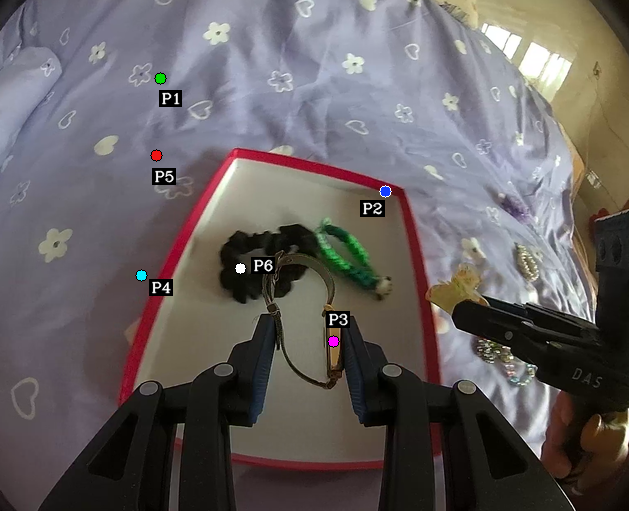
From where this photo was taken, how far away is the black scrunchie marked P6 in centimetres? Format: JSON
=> {"result_cm": 19.3}
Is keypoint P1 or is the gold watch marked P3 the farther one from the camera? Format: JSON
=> {"result": "keypoint P1"}
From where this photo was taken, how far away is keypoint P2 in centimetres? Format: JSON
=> {"result_cm": 30.0}
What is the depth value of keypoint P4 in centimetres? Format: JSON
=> {"result_cm": 17.1}
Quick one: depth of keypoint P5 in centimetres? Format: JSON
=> {"result_cm": 24.5}
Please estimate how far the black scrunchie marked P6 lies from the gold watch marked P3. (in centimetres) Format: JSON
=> {"result_cm": 11.0}
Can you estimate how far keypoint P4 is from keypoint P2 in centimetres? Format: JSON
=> {"result_cm": 27.8}
